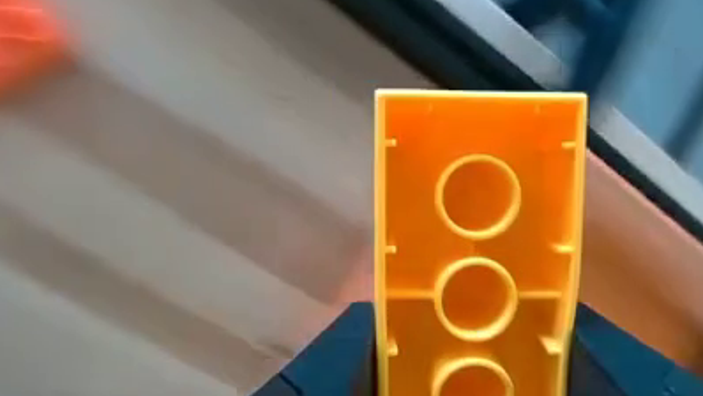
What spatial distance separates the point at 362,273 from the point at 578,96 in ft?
0.529

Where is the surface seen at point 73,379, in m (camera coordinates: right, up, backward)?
(-0.099, -0.065, -0.210)

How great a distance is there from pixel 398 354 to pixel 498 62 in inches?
6.57

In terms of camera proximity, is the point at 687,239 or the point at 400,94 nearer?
the point at 400,94

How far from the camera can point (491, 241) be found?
0.283 ft

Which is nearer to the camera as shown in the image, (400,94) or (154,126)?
(400,94)

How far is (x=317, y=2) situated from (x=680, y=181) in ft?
0.607

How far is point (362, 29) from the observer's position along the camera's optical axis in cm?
23.3

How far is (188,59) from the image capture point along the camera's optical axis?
0.717 feet

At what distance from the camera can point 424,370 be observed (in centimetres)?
8.8

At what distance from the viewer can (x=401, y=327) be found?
8.8 centimetres

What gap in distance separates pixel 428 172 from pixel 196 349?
0.532 feet

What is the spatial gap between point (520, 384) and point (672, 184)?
21.3 cm

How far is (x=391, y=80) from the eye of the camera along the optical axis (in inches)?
9.30

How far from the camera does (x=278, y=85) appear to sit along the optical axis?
22.6cm

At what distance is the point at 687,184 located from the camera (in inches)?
10.26

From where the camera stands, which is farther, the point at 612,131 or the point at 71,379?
the point at 612,131

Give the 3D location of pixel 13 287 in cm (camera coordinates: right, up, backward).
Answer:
(-11.5, -3.1, -20.6)

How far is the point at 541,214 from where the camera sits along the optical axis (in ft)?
0.281

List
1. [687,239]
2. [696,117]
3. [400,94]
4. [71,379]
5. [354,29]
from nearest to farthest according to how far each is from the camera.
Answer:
[400,94]
[687,239]
[71,379]
[354,29]
[696,117]

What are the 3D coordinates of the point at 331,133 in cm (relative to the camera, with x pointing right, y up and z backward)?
(-0.7, 2.5, -23.1)

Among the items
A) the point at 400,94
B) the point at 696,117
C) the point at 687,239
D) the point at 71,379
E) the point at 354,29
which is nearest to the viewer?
the point at 400,94

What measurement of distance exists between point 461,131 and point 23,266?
18.0 cm
